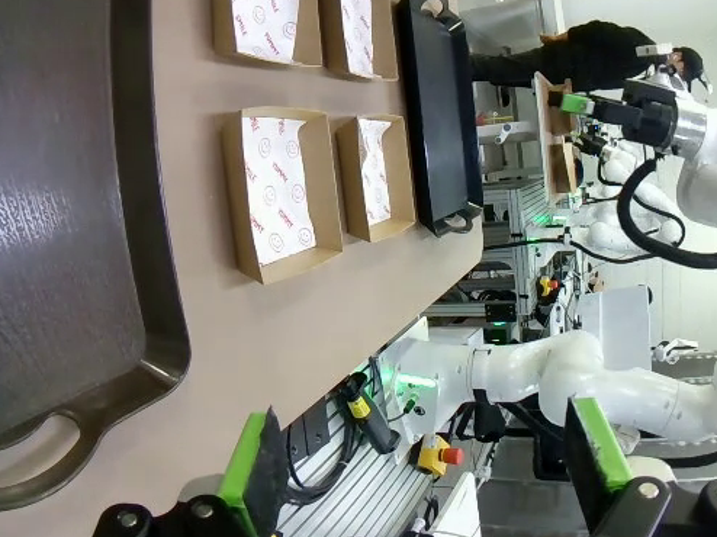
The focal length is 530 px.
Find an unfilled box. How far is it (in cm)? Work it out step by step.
Pixel: (277, 147)
Edges: (272, 107), (293, 275)
Size in the image = sqrt((293 - 272)**2 + (275 - 107)**2) = 169 px
Actual size ~ 15.5 cm
Distance = focal length * actual size / size in the image = 530 * 15.5 / 169 = 48.6 cm
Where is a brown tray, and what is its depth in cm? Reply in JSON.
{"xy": [84, 324], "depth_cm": 27.3}
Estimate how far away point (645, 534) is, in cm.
7.7
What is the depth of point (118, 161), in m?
0.303
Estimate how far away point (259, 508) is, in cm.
10.7
